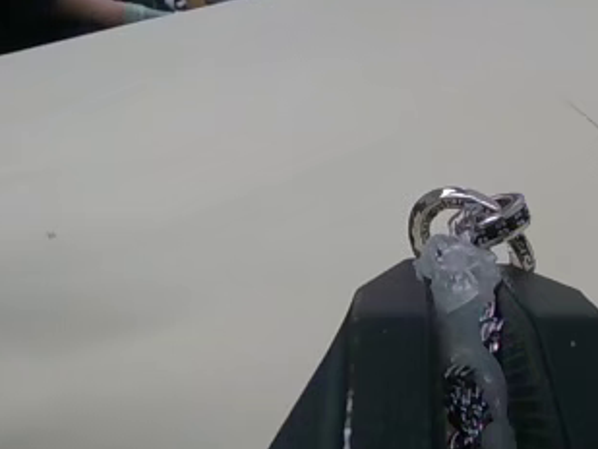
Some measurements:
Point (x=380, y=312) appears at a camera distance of 8 centimeters.
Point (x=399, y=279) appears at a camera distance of 9 centimeters.
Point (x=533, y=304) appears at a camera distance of 8 centimeters.
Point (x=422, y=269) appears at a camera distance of 9 centimeters.
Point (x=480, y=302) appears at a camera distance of 9 centimeters.
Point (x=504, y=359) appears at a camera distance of 8 centimeters.
